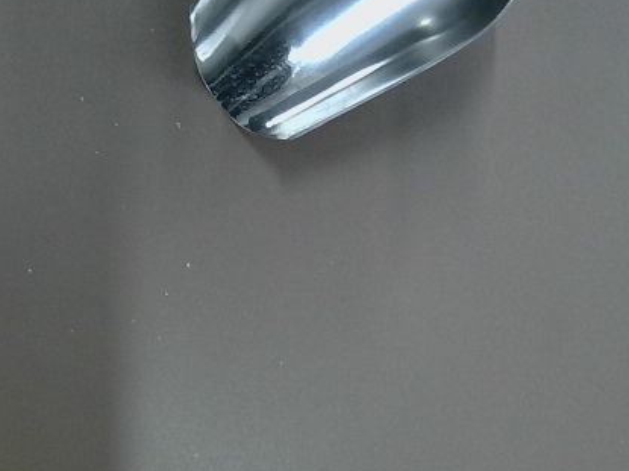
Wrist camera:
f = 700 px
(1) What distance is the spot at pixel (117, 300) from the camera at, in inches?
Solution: 12.3 in
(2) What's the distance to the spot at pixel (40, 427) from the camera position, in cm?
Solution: 31.1 cm
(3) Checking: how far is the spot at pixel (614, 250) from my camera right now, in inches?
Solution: 13.3 in
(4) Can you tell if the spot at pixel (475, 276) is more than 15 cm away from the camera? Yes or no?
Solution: Yes
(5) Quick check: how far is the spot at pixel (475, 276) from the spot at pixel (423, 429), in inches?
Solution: 3.0 in
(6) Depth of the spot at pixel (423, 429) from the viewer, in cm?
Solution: 33.0 cm
